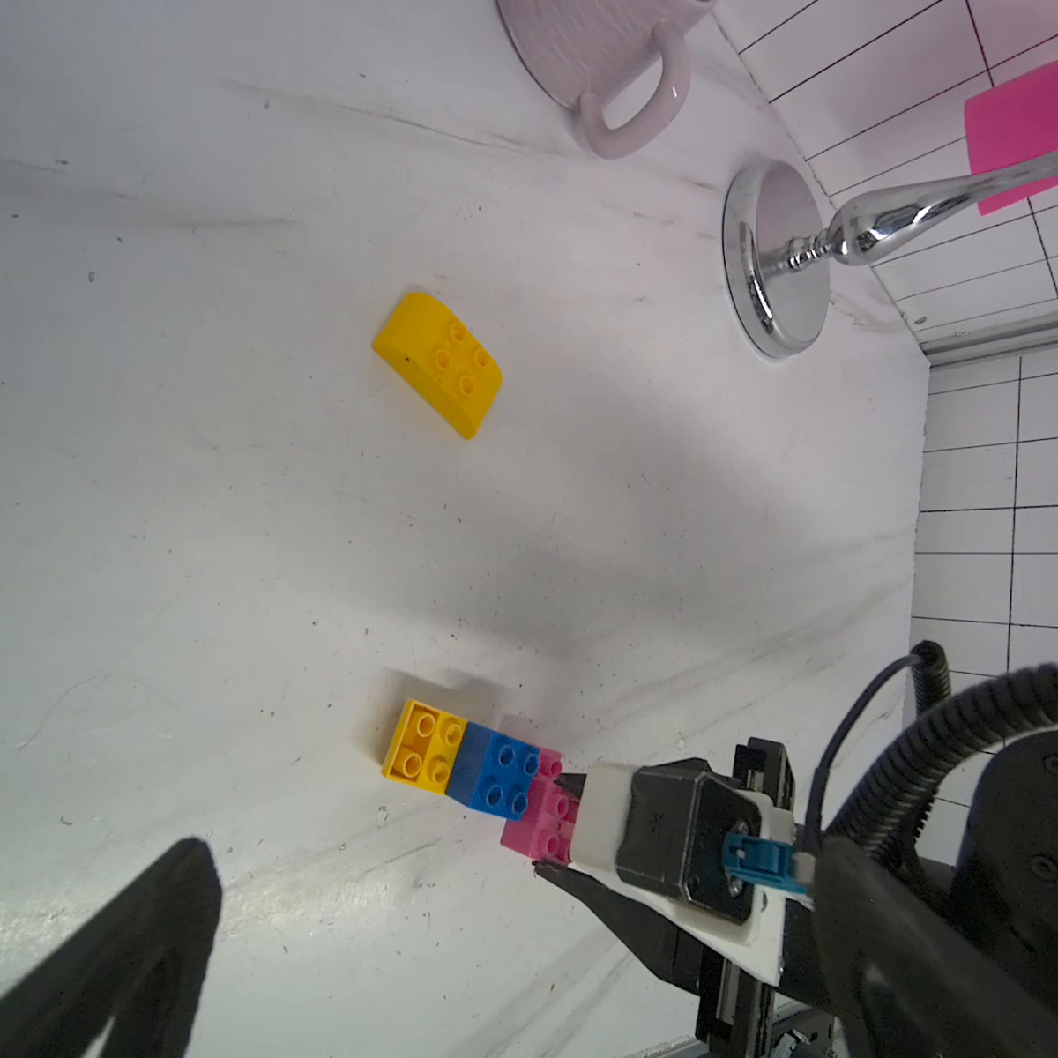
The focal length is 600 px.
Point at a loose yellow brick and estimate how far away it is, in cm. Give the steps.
Position in the image: (440, 376)
Edge pixels: (393, 312), (490, 407)
Apparent span = sqrt((490 - 393)^2 + (407 - 312)^2) = 136 px
True span ≈ 6.2 cm
Distance from the camera = focal length * true span / apparent span = 600 * 6.2 / 136 = 27.4 cm
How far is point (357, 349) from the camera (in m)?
0.266
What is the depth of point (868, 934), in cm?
7.9
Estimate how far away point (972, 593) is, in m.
0.721
